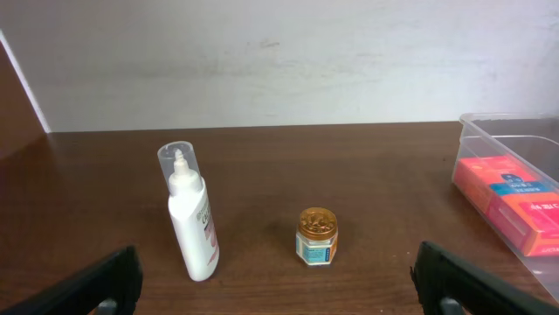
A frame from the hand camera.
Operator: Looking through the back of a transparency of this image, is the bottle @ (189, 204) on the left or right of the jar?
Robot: Right.
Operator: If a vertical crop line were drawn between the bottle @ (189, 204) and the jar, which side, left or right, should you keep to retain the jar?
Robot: Right.
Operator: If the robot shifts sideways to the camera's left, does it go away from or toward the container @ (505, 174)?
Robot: Away from.
